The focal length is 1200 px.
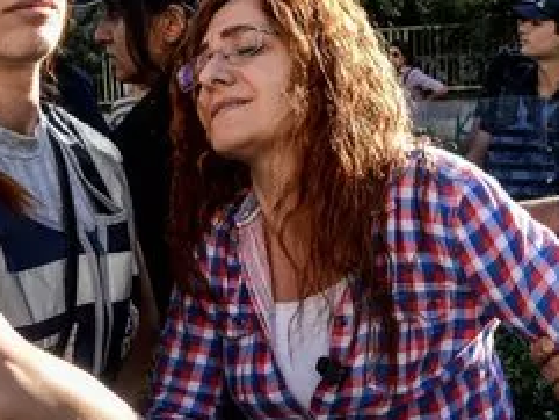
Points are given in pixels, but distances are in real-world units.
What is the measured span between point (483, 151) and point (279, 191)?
366 cm

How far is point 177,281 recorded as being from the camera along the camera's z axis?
2.35m

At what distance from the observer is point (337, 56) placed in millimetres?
2332

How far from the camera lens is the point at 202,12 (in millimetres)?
2453

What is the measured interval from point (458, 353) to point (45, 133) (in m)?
0.85

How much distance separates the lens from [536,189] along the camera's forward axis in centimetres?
551

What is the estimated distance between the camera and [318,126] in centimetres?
229

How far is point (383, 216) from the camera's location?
2190mm

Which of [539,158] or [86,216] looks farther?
[539,158]

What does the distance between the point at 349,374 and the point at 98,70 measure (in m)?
19.1

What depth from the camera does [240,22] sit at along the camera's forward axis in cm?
234

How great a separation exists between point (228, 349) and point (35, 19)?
71cm

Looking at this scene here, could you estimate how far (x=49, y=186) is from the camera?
6.75 feet

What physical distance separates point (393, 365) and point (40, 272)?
643 mm

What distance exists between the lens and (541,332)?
211 centimetres

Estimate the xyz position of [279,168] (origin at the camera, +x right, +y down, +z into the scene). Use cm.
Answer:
(0, -8, 232)

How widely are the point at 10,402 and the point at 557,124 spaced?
4.33 metres

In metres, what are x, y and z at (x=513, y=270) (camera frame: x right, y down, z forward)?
(0.41, 0.11, 2.11)

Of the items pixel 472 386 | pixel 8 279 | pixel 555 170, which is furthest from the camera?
pixel 555 170

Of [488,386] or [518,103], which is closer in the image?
[488,386]

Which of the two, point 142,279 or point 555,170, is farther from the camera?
point 555,170

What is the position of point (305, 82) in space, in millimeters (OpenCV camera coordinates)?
(48, -243, 2299)

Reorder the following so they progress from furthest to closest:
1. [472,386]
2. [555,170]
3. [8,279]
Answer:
[555,170] > [472,386] > [8,279]
